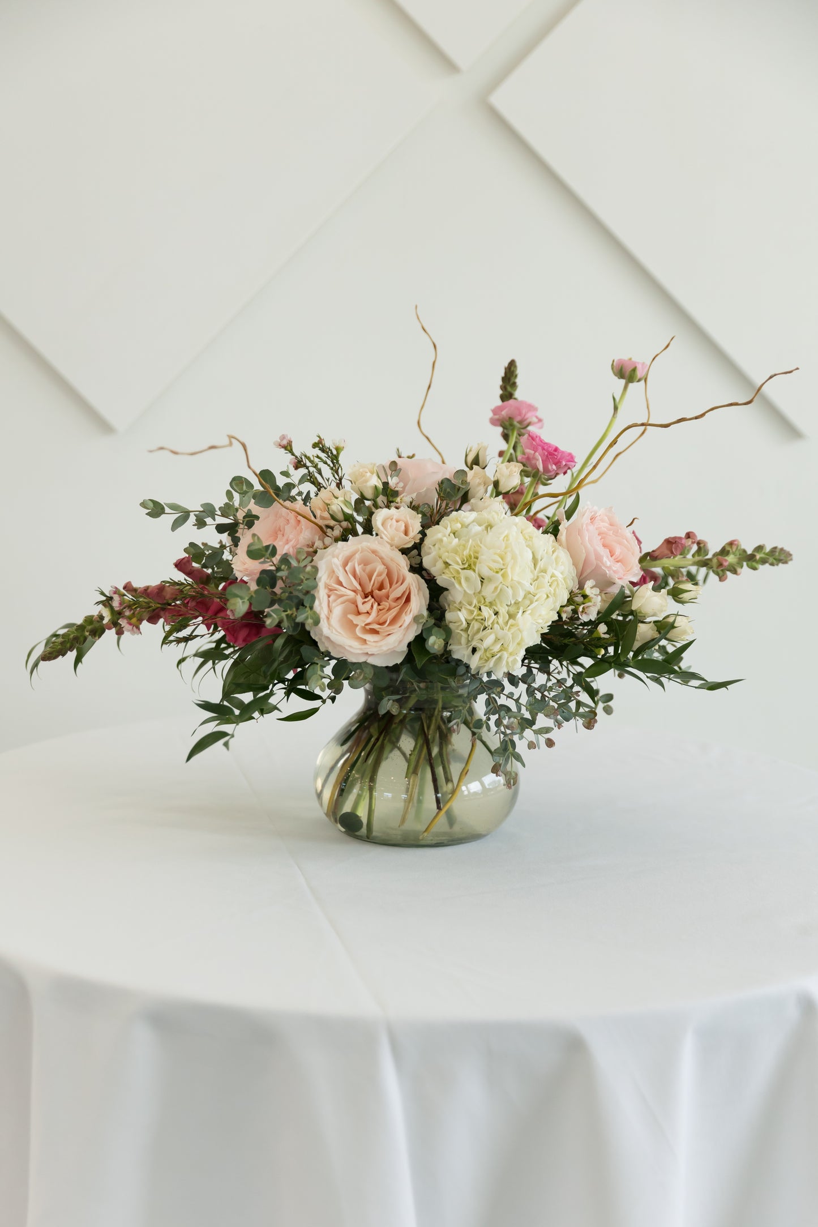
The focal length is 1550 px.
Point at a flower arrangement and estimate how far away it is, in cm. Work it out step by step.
Position in the image: (428, 605)
Edges: (30, 654), (790, 556)
Size in pixels = sqrt((790 - 30)^2 + (654 - 556)^2) = 766 px
Real size ≈ 59.1 cm
Depth = focal length * real size / size in pixels = 1550 * 59.1 / 766 = 119.6 cm
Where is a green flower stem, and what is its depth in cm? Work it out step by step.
Position in the image: (594, 448)
Edges: (552, 518), (629, 384)
Size in pixels = sqrt((629 - 552)^2 + (518 - 384)^2) = 155 px
Real size ≈ 12.3 cm
Depth = focal length * real size / size in pixels = 1550 * 12.3 / 155 = 123.0 cm
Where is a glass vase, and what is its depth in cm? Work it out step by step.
Position in the image: (411, 774)
Edges: (318, 760), (517, 789)
Size in pixels = sqrt((517 - 318)^2 + (789 - 760)^2) = 201 px
Real size ≈ 16.0 cm
Depth = focal length * real size / size in pixels = 1550 * 16.0 / 201 = 123.4 cm
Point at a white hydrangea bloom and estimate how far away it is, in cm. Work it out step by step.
Position in the image: (496, 583)
Edges: (481, 500), (512, 671)
Size in pixels = sqrt((512 - 481)^2 + (671 - 500)^2) = 174 px
Real size ≈ 12.8 cm
Depth = focal length * real size / size in pixels = 1550 * 12.8 / 174 = 114.0 cm
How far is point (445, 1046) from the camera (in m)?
0.971
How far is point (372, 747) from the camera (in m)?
1.238
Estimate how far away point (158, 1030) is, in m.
0.996
